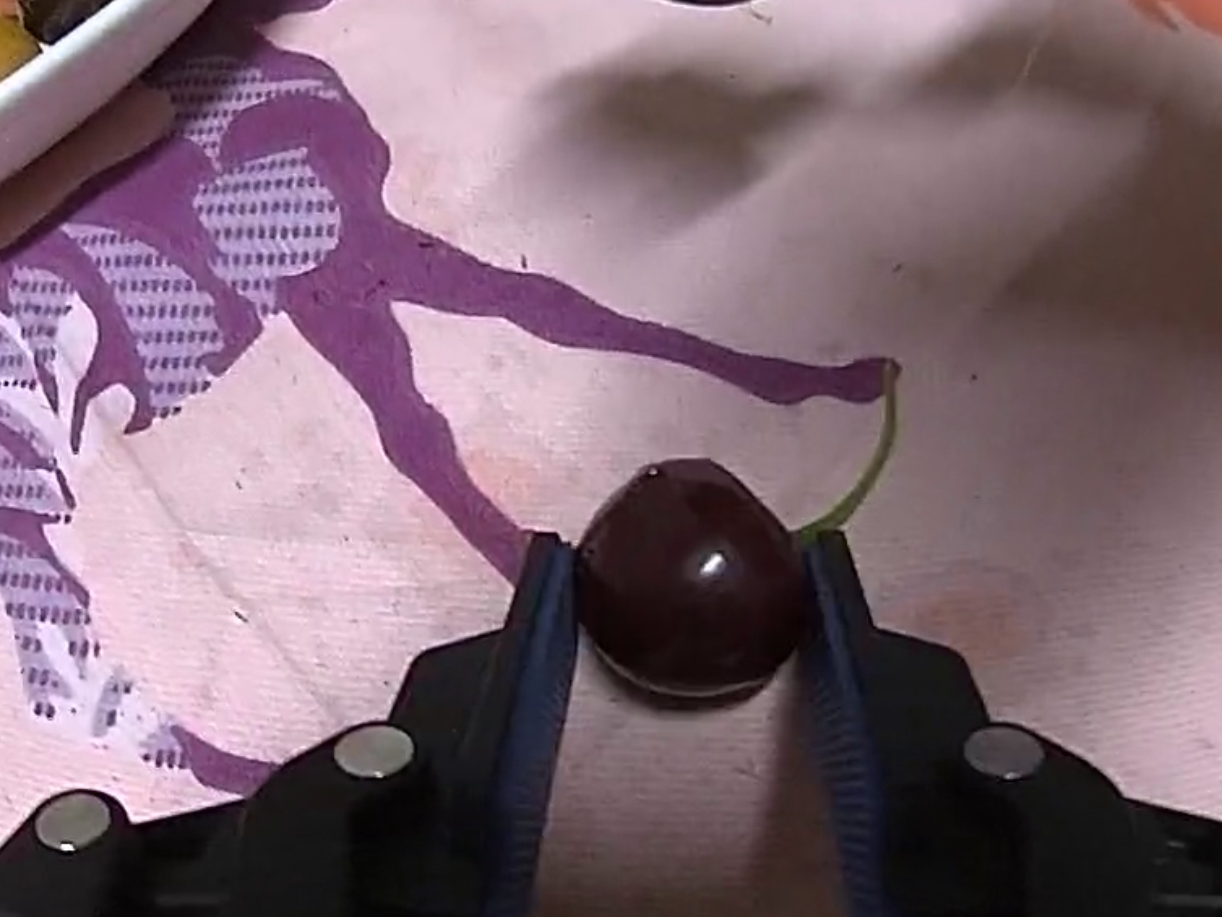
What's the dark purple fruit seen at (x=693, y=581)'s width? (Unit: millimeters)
28 mm
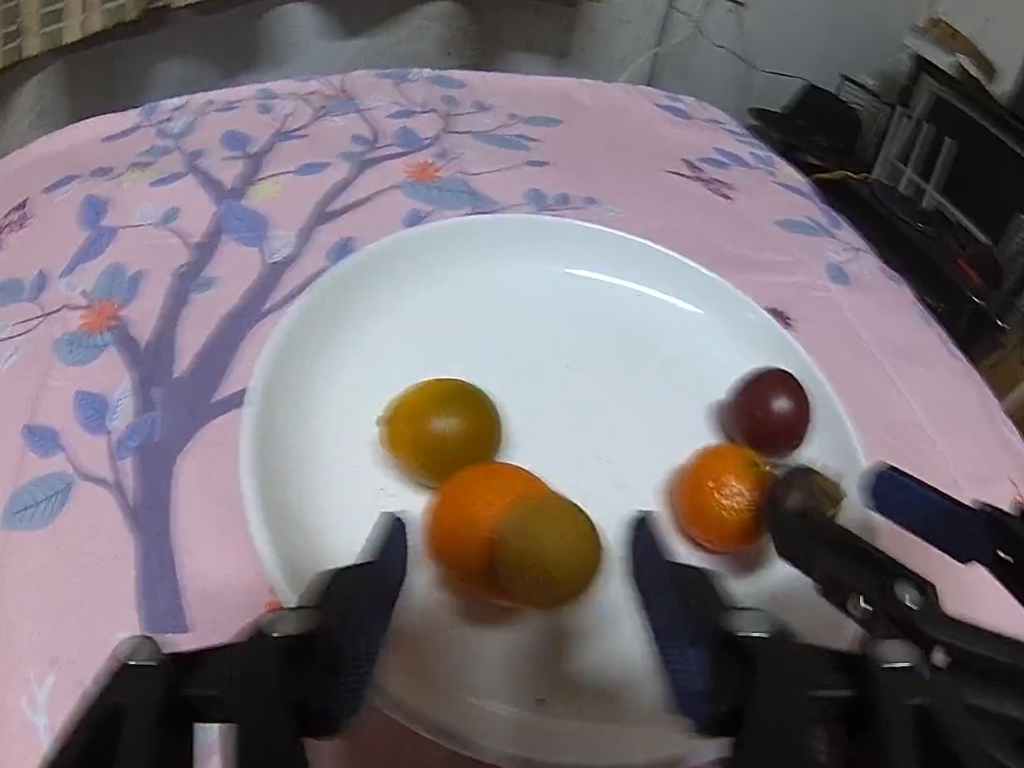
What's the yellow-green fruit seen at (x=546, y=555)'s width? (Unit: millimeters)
29 mm
